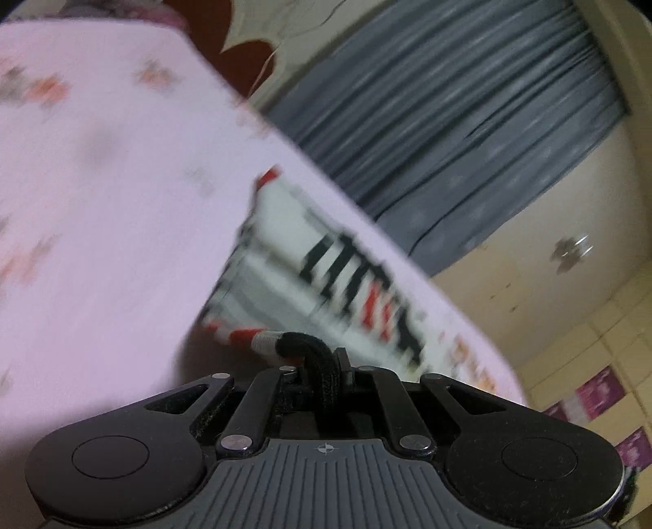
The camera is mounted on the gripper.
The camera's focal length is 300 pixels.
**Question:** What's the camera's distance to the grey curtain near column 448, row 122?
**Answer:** Roughly 151.8cm.

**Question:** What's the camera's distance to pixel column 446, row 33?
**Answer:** Roughly 125.5cm.

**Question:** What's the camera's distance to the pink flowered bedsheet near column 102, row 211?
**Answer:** Roughly 18.3cm.

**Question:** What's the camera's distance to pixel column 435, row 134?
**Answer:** Roughly 156.0cm.

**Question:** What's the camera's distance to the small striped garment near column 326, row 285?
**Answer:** Roughly 38.6cm.

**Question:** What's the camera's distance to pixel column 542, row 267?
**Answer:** Roughly 205.2cm.

